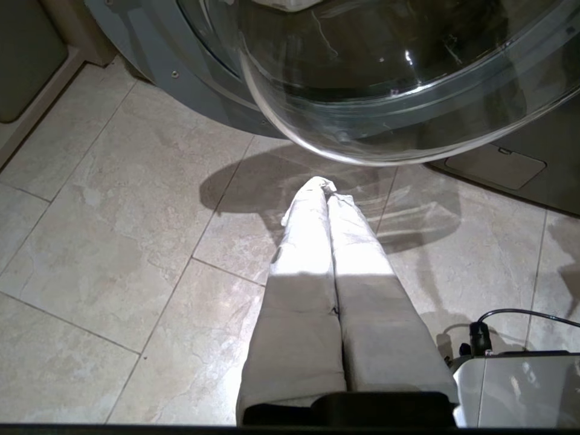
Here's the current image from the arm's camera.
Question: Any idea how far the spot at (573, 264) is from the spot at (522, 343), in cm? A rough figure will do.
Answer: 20

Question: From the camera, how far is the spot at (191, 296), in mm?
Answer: 752

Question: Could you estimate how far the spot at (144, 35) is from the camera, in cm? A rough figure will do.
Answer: 33

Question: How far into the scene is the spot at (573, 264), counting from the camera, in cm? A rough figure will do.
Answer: 77

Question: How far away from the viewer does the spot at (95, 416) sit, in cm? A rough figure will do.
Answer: 68

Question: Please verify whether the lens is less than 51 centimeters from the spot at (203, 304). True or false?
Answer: false

